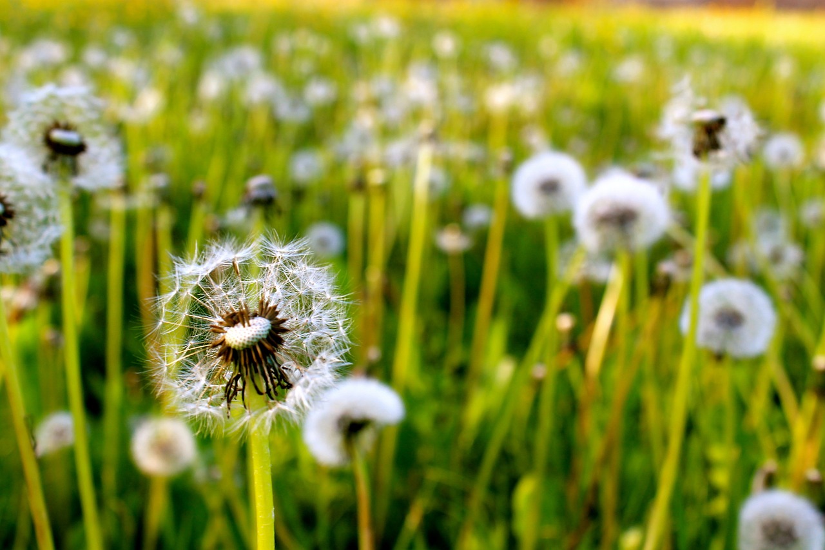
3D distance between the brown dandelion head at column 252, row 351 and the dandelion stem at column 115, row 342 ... 27 centimeters
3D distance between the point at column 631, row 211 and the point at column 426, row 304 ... 25 centimeters
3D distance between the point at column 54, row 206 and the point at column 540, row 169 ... 26 centimeters
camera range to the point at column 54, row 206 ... 37 centimeters
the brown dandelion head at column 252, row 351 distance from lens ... 27 centimeters
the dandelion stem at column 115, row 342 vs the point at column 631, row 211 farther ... The dandelion stem at column 115, row 342
